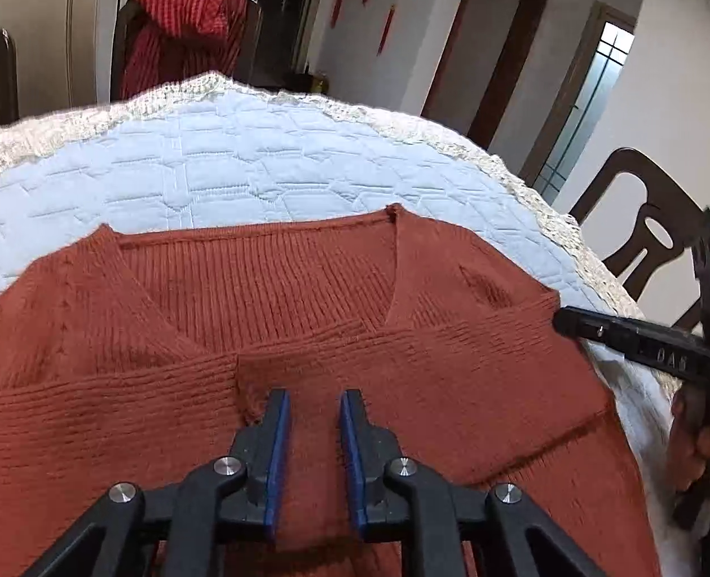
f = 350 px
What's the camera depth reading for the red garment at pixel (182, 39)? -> 577mm
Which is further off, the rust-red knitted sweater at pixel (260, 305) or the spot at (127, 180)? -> the spot at (127, 180)
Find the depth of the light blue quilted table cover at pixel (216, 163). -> 245mm
